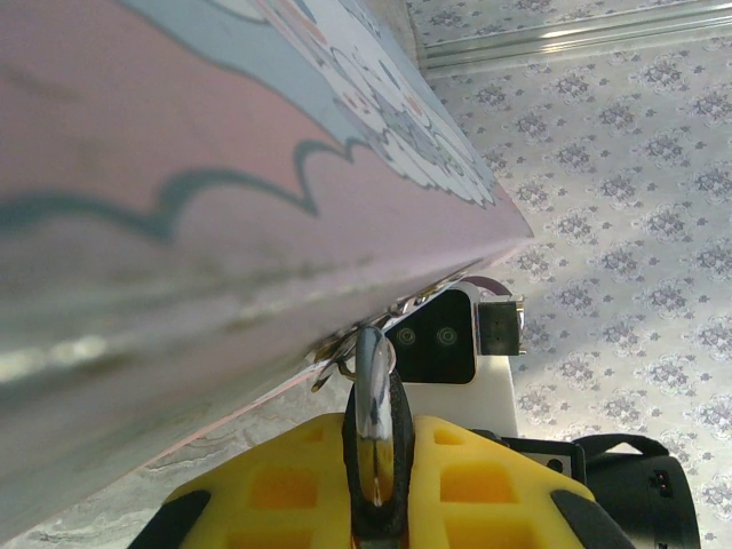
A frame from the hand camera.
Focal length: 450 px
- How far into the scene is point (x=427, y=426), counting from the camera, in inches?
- approx. 3.3in
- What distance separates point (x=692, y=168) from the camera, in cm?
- approx. 66.3cm
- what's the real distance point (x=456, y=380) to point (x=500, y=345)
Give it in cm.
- approx. 2.4cm
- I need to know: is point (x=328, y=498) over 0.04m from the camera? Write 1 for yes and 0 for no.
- 1
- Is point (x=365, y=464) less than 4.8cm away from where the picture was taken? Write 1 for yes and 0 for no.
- 0
